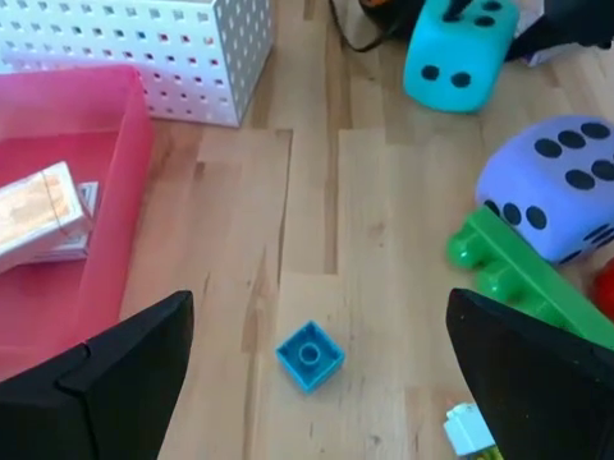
> Who's closer to the camera, the small blue brick at [308, 354] or pixel [383, 277]?
The small blue brick at [308, 354].
> Please report the distance between the lens and pixel [330, 253].
32.6 cm.
> Depth of pixel [490, 235] from the viewer?
29.5 cm.
> is pixel [488, 254] closer than 70 cm to the camera
Yes.
> Pixel [386, 279] closer than 70 cm to the lens?
Yes.
> How far does the camera sit from pixel [218, 105]?
38.2 cm.
> What's the z-distance of pixel [528, 35] from the camera?
35.7 cm.
> Not the pixel distance, the real one: how far is pixel [386, 279] from pixel [488, 254]?
7.3 cm.
